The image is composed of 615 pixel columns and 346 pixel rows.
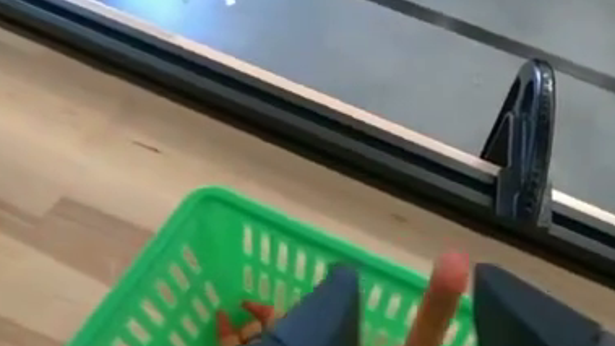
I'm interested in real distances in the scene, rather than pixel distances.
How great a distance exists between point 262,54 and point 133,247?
4.760 feet

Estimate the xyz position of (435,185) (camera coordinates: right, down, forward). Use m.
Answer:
(0.060, 0.006, 0.238)

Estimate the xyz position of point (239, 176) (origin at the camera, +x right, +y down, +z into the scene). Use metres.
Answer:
(-0.031, 0.002, 0.257)

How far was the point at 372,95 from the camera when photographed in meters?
1.545

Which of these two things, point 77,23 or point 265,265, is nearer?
point 265,265

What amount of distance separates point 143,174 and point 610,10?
2078 mm

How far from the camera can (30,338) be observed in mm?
210

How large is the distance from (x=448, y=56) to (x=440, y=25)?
0.156 m

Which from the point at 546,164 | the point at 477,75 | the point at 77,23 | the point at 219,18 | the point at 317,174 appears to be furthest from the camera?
the point at 219,18

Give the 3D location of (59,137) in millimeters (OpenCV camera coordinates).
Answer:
(-118, -17, 269)

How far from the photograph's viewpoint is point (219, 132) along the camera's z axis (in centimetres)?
27.4

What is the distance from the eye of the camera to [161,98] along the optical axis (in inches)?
11.27

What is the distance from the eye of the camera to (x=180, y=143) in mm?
269

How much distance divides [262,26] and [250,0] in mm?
136

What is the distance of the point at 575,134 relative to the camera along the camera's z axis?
1465 millimetres

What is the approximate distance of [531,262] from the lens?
22.9 centimetres

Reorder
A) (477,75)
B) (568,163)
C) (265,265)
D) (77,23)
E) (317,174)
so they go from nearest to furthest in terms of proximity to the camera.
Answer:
(265,265), (317,174), (77,23), (568,163), (477,75)

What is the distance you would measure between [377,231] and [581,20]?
1919mm

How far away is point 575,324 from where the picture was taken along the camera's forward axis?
0.071m

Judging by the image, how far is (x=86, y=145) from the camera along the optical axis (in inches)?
10.51

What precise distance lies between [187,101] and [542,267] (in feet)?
0.639

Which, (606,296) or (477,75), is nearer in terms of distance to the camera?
(606,296)

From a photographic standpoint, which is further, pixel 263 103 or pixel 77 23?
pixel 77 23
